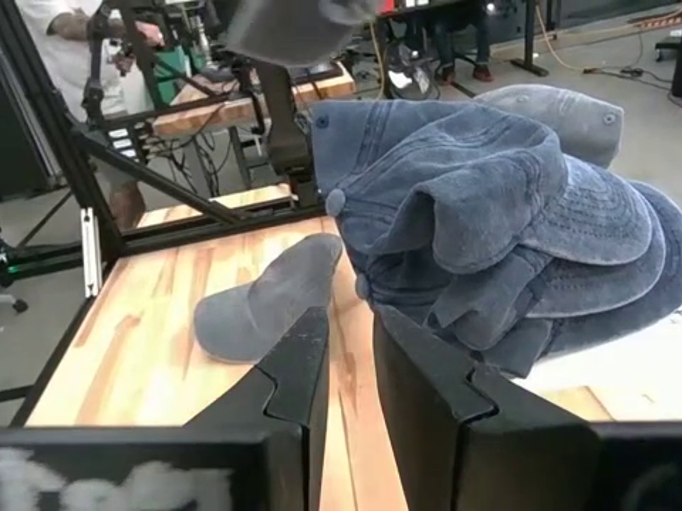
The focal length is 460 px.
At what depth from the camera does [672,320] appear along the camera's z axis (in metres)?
0.296

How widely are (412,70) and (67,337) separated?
156.15 inches

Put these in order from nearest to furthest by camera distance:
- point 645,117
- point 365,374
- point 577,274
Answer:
point 577,274
point 365,374
point 645,117

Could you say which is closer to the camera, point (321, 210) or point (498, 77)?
point (321, 210)

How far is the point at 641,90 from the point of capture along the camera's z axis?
3.384 meters

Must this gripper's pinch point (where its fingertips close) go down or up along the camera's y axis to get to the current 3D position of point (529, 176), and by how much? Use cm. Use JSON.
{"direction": "up", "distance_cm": 5.4}

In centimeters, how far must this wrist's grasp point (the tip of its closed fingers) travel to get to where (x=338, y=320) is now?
47.8

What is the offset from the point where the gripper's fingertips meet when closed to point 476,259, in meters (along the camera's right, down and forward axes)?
(0.054, -0.016, 0.095)

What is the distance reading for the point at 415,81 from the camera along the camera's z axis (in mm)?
4073

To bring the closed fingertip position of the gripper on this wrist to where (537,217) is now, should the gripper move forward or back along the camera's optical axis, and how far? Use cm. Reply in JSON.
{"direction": "forward", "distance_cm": 12.2}

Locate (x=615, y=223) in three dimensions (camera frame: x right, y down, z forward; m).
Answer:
(0.157, -0.018, 0.272)

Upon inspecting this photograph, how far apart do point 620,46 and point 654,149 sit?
225.1cm

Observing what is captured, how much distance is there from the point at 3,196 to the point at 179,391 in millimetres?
4350

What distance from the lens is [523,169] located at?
215mm

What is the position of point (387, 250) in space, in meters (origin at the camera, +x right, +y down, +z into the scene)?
(0.023, -0.003, 0.239)

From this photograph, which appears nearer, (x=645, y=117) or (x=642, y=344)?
(x=642, y=344)

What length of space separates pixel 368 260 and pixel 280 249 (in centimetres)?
49.1

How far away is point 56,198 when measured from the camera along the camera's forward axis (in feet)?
12.166

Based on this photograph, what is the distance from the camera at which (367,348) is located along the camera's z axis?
0.529m

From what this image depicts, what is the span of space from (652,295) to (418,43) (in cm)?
446.6

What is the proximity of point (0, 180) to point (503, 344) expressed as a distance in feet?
15.232

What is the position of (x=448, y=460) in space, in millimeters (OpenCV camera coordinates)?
(15, 30, 68)

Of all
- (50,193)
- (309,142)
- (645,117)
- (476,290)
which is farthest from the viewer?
(50,193)

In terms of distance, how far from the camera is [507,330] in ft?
0.793

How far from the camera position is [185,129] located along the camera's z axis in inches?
67.92

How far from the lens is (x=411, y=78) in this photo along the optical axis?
408.0 centimetres

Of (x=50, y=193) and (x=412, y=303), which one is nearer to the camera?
(x=412, y=303)
